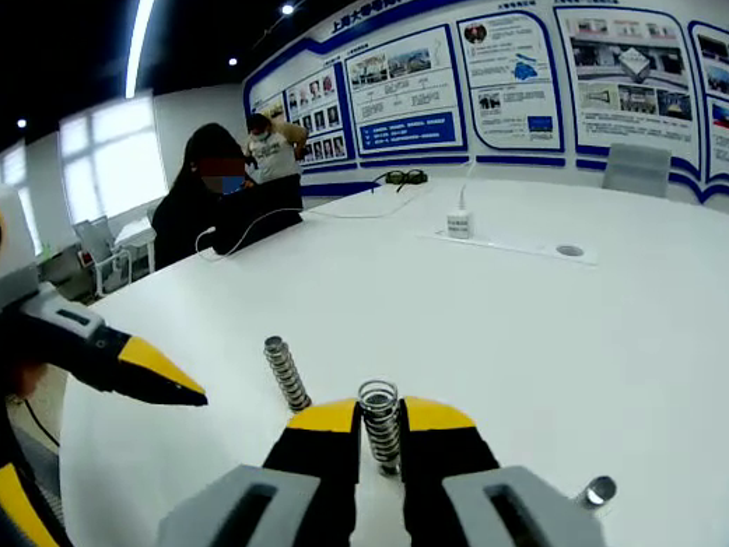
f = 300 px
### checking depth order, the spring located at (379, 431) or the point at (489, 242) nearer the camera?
The closer one is the spring located at (379, 431).

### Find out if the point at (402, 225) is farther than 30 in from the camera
no

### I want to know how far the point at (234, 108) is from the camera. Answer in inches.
About 155.7 in from the camera.

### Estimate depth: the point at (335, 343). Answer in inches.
Around 9.9 in.

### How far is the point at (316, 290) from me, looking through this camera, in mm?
It's about 354 mm away.

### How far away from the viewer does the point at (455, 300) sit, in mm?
Roughly 283 mm from the viewpoint.

